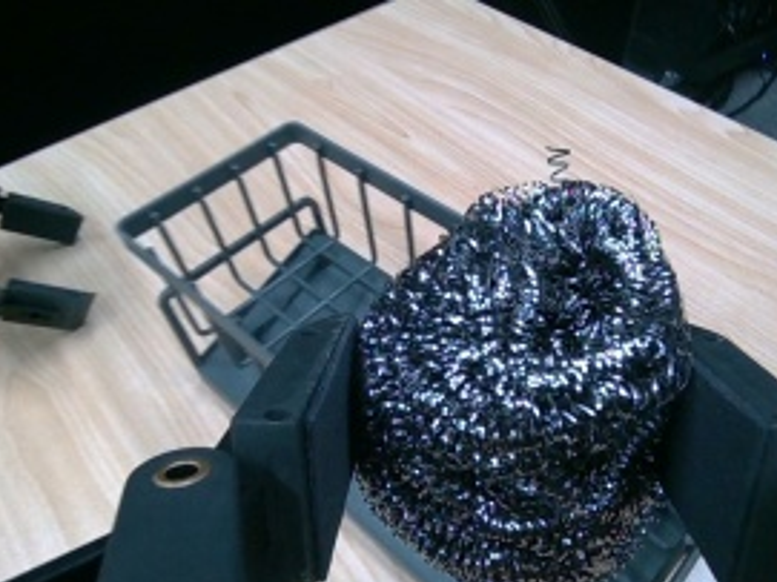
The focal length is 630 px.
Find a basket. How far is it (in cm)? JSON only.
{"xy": [316, 230], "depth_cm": 32.1}
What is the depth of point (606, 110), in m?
0.45
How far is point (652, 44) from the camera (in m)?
1.50
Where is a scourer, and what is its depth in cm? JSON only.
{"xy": [526, 331], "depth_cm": 8.5}
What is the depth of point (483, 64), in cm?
49.8
